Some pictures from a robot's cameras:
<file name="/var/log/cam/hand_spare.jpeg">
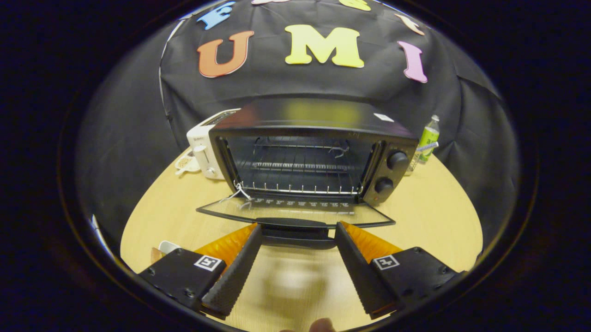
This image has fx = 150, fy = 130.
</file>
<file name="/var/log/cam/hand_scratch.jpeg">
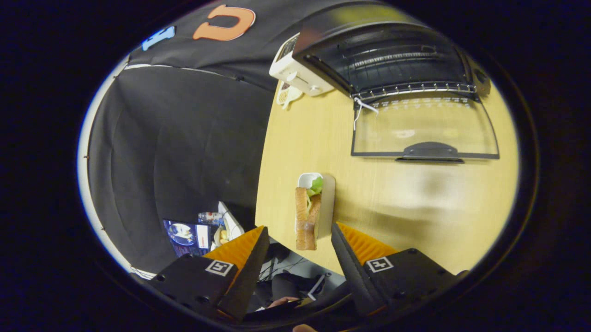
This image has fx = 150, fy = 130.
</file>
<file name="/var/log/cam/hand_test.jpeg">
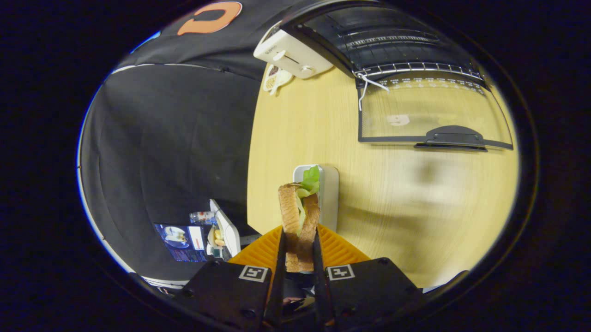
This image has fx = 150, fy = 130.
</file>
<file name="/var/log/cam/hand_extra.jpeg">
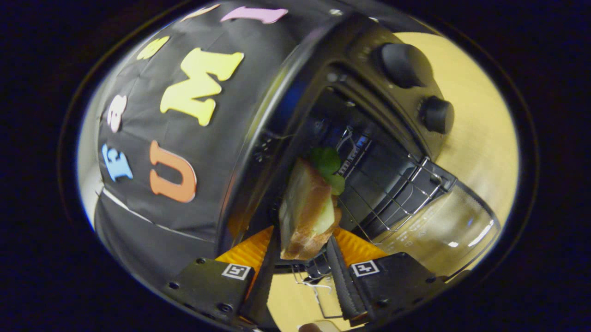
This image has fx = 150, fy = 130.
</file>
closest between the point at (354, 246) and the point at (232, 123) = The point at (354, 246)
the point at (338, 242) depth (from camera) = 10 cm
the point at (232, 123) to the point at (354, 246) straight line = 22 cm
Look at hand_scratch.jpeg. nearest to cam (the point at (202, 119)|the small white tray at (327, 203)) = The small white tray at (327, 203)
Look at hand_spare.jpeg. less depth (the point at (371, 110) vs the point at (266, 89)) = The point at (371, 110)
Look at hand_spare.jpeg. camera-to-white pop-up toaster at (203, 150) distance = 29 cm
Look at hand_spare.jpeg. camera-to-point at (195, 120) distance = 60 cm
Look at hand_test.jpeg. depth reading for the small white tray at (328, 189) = 24 cm
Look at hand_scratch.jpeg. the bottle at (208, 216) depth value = 97 cm
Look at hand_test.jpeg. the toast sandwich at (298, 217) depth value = 13 cm
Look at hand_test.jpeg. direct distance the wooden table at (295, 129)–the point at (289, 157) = 8 cm
